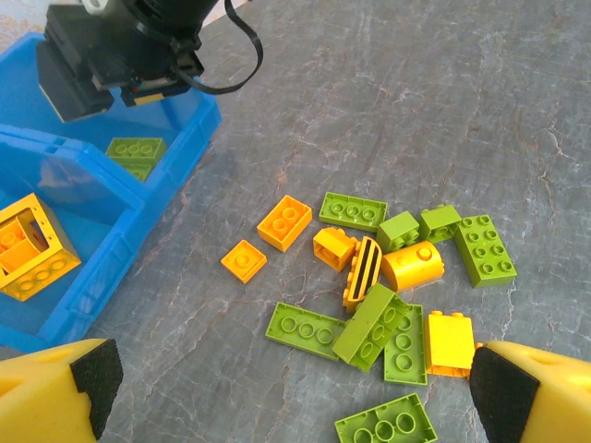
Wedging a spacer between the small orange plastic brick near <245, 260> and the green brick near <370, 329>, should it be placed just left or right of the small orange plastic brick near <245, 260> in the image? right
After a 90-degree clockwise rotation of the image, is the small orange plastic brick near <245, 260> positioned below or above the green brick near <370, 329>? above
